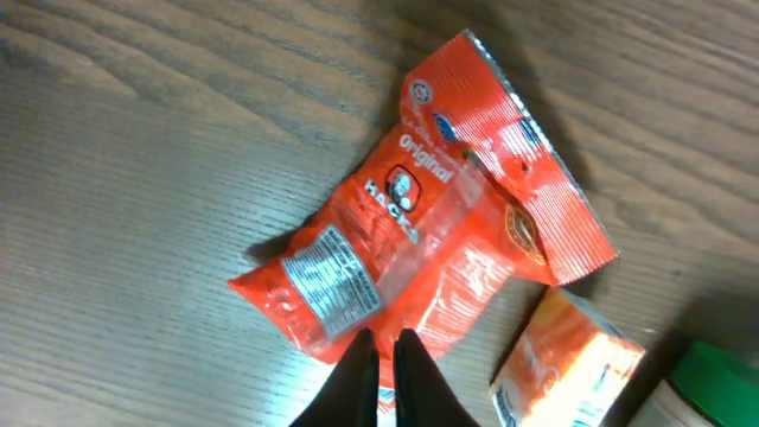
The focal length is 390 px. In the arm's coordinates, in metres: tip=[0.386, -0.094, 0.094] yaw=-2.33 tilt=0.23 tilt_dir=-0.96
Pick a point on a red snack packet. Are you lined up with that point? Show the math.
Red snack packet: at (439, 239)
Going straight down, the gripper lands at: (372, 247)
Gap right in the picture: about 0.028 m
Gap up in the picture: about 0.006 m
Picture right, in the arm's axes = (cos(yaw), sin(yaw)) = (cos(-2.33), sin(-2.33)) = (-0.688, -0.725)
Picture up, in the arm's axes = (-sin(yaw), cos(yaw)) = (0.725, -0.688)
Move = gap right * picture right + gap up * picture up = 0.028 * (-0.688, -0.725) + 0.006 * (0.725, -0.688) = (-0.015, -0.024) m
Goal = tip + move = (0.386, -0.094) + (-0.015, -0.024) = (0.371, -0.118) m
Distance to move = sqrt((-0.015)^2 + (-0.024)^2) = 0.028 m
Lined up (within 0.02 m)? 0.028 >= 0.02, so no
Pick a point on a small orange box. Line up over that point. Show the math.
Small orange box: at (569, 361)
Going straight down, the gripper lands at: (372, 247)
Gap right in the picture: about 0.087 m
Gap up in the picture: about -0.046 m
Picture right, in the arm's axes = (cos(yaw), sin(yaw)) = (cos(-2.33), sin(-2.33)) = (-0.688, -0.725)
Picture up, in the arm's axes = (-sin(yaw), cos(yaw)) = (0.725, -0.688)
Move = gap right * picture right + gap up * picture up = 0.087 * (-0.688, -0.725) + (-0.046) * (0.725, -0.688) = (-0.093, -0.031) m
Goal = tip + move = (0.386, -0.094) + (-0.093, -0.031) = (0.293, -0.125) m
Distance to move = sqrt((-0.093)^2 + (-0.031)^2) = 0.098 m
Lined up before the move (within 0.02 m)? 0.098 >= 0.02, so no
